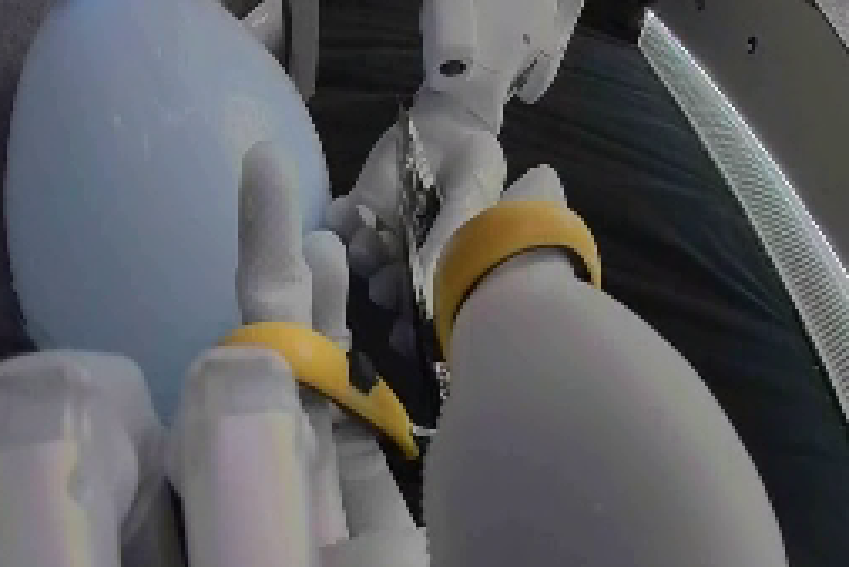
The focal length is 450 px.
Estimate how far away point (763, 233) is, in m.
1.56
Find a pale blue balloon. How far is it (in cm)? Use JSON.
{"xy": [142, 102], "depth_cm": 13.6}
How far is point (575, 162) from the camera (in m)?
1.53
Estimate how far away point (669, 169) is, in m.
1.73
